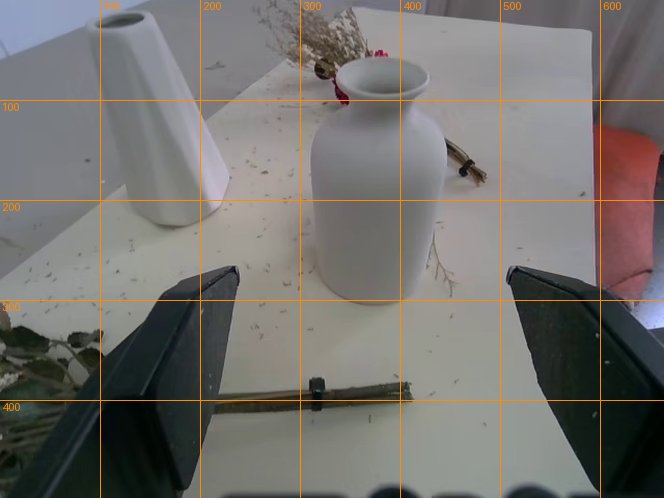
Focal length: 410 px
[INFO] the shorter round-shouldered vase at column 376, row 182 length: 5.6 inches.
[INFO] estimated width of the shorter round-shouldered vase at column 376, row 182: 2.8 inches.
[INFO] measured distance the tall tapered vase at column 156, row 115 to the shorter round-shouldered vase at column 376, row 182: 6.3 inches.
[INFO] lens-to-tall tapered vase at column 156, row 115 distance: 10.4 inches.
